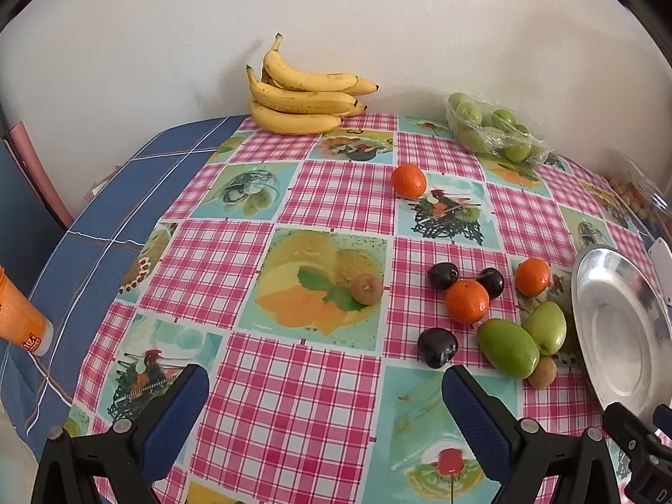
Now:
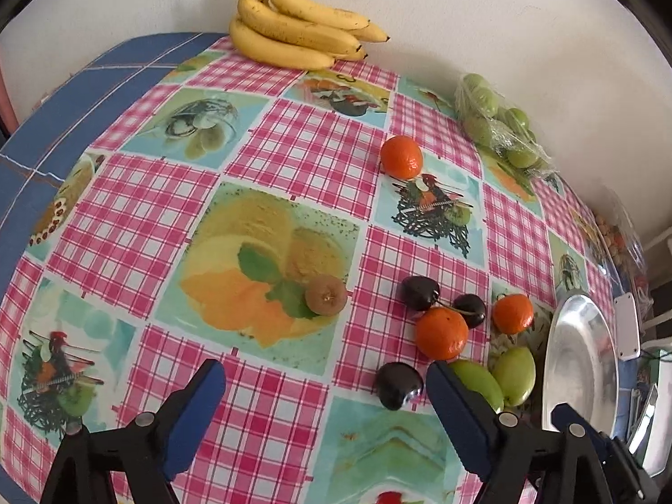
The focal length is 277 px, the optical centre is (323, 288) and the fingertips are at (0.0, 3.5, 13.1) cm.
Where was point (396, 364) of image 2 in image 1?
[432, 329]
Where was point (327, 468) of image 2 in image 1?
[387, 428]
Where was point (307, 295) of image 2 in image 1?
[352, 291]
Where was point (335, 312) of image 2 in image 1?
[375, 299]
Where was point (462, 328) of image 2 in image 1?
[480, 291]
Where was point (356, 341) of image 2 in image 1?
[398, 321]
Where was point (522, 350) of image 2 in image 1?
[547, 303]
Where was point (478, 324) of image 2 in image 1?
[500, 291]
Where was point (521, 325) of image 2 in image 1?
[540, 283]
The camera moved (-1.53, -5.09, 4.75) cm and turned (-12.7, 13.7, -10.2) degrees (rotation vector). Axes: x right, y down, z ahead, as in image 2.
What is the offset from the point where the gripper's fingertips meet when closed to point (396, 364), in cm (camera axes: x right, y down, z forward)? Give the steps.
In image 1: (432, 329)
Lens distortion: small
Without the rotation = (432, 329) rotated by (12.7, -13.7, 10.2) degrees = (357, 278)
Shift in y = 278 - 364 = -86 px
Pixels from centre = 278 - 288 = -10 px
Depth = (focal length * move down - pixels from centre * move ahead) / shift = (277 * (-5.09) - (-10) * 4.75) / (-86) = (-1409.93 - (-47.5)) / (-86) = -1362.43 / (-86) = 15.8 cm
Right of the camera: about 4.4 cm
Down from the camera: about 4.6 cm
From the fingertips = (right, down, depth) - fingertips = (4.4, 4.6, 15.8) - (0.0, 3.5, 13.1) = (4.4, 1.1, 2.7) cm
If I closed now, would that point be between the fingertips? no
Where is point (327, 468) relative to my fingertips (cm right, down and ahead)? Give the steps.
In image 1: (387, 428)
Lens distortion: too large to triangulate
Depth by eye: about 14.3 cm
Right of the camera: about 0.2 cm
Down from the camera: about 11.0 cm
From the fingertips = (right, down, depth) - fingertips = (0.2, 11.0, 14.3) - (0.0, 3.5, 13.1) = (0.2, 7.5, 1.2) cm
If I closed now, would that point be between the fingertips? no
